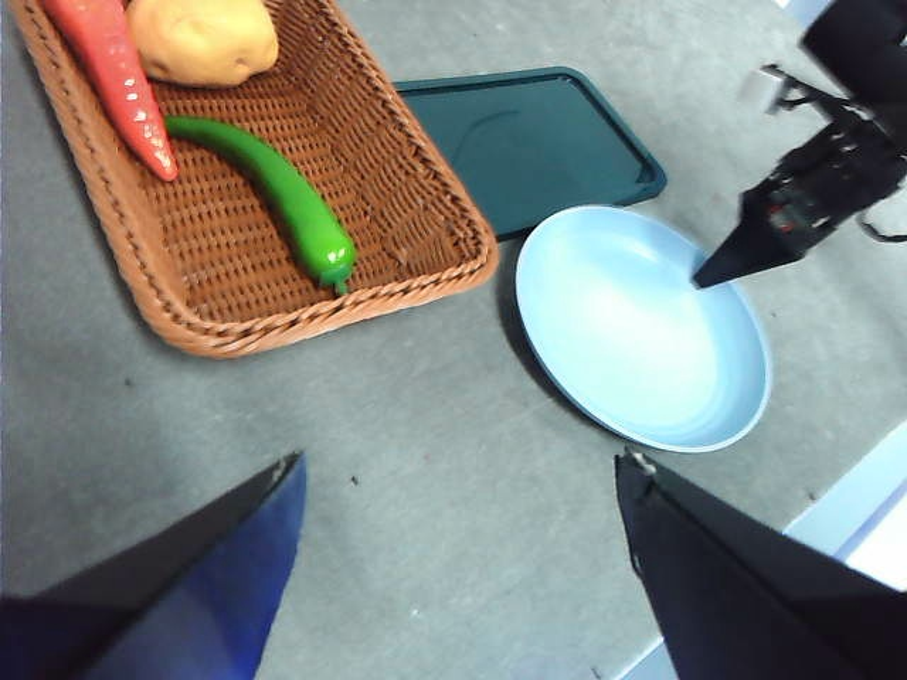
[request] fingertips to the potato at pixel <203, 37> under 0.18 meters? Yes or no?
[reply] no
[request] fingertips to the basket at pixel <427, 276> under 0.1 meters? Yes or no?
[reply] no
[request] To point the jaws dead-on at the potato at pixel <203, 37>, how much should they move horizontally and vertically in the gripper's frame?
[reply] 0.156 meters left and 0.106 meters up
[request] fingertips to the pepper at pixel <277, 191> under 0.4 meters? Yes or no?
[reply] yes
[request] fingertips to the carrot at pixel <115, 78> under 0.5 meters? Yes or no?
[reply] yes
